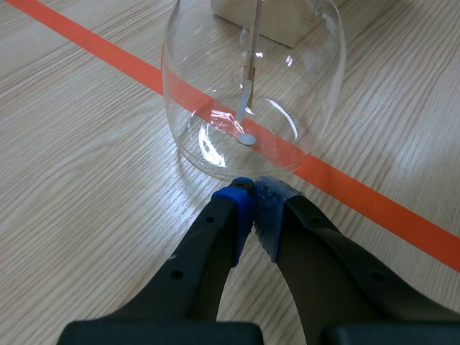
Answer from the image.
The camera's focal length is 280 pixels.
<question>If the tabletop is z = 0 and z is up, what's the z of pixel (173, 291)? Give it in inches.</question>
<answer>3.3 inches</answer>
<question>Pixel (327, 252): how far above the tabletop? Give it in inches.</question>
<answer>2.9 inches</answer>
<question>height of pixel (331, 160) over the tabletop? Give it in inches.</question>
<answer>0.0 inches</answer>
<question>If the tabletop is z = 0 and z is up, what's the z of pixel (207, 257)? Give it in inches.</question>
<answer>3.0 inches</answer>
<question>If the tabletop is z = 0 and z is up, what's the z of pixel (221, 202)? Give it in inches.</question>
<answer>2.3 inches</answer>
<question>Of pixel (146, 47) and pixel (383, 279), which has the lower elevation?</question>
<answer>pixel (146, 47)</answer>
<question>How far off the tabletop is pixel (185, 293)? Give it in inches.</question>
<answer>3.3 inches</answer>
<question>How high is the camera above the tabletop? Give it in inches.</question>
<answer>5.9 inches</answer>
